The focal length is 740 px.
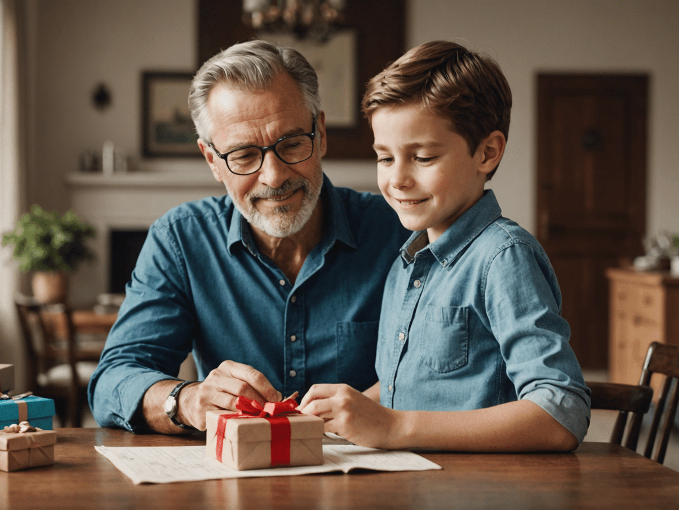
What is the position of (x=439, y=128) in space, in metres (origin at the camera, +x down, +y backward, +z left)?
(-0.19, -1.15, -0.15)

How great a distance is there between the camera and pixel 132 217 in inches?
229

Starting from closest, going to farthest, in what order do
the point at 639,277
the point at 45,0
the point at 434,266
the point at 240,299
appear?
the point at 434,266 → the point at 240,299 → the point at 639,277 → the point at 45,0

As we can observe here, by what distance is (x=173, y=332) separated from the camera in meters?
1.42

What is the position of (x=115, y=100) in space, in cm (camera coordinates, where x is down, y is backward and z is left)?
(-127, -604, 184)

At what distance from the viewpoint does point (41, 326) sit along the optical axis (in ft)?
12.4

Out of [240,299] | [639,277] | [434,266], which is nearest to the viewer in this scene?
[434,266]

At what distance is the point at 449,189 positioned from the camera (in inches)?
45.7

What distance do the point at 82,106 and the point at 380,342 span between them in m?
5.37

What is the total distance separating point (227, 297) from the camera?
4.91 feet

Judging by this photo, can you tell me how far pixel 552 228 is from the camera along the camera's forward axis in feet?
20.7

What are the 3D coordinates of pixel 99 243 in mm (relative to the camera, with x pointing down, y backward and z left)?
(-92, -5822, 1901)

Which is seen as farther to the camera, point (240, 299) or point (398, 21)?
point (398, 21)

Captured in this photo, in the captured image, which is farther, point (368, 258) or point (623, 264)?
point (623, 264)

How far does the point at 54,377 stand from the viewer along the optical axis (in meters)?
3.85

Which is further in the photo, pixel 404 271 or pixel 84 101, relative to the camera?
pixel 84 101

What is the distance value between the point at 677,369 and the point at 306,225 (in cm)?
77

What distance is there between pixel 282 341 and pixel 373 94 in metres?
0.56

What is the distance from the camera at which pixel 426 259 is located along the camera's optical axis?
121cm

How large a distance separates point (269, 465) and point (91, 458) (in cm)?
24

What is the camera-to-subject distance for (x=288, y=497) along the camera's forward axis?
78cm

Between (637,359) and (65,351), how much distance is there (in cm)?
356

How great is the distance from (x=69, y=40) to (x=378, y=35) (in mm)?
2545
